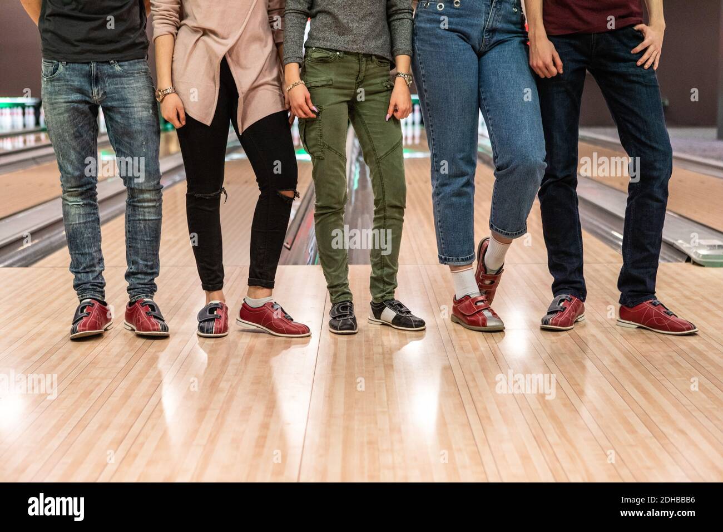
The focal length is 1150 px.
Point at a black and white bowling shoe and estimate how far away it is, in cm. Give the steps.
Position in the image: (395, 315)
Endpoints: (371, 308), (426, 325)
Apparent span = sqrt((426 - 371)**2 + (325 - 308)**2) = 58 px
True span ~ 20.6 cm
Distance = focal length * true span / apparent span = 1150 * 20.6 / 58 = 408.4 cm
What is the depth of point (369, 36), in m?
3.907
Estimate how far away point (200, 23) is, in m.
3.895
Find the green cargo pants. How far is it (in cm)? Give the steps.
Position in the image: (382, 156)
Endpoints: (342, 52), (373, 300)
Apparent span = sqrt((373 - 342)**2 + (300 - 52)**2) = 250 px
True span ~ 86.9 cm
Distance = focal length * true span / apparent span = 1150 * 86.9 / 250 = 399.7 cm
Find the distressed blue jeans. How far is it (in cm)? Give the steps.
Position in the image: (85, 168)
Endpoints: (94, 64), (130, 298)
Apparent span = sqrt((130 - 94)**2 + (298 - 64)**2) = 237 px
True span ~ 82.9 cm
Distance = focal length * true span / apparent span = 1150 * 82.9 / 237 = 402.3 cm
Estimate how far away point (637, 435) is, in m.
3.183
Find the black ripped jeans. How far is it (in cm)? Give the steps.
Position in the image: (209, 187)
Endpoints: (224, 59), (248, 284)
Apparent span = sqrt((248 - 224)**2 + (284 - 59)**2) = 226 px
True span ~ 79.0 cm
Distance = focal length * true span / apparent span = 1150 * 79.0 / 226 = 402.0 cm
